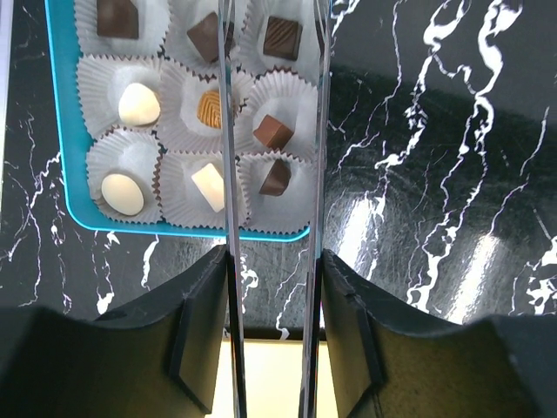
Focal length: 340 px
**Question:** To tow the cream-white round chocolate seen at column 123, row 195 toward the nearer side edge of the picture, do you pull it left?
**Answer:** yes

**Question:** If the dark brown chocolate seen at column 277, row 180 were pushed straight away from the cream-white round chocolate seen at column 123, row 195, which way would it move from the camera's view, right or left?
**Answer:** right

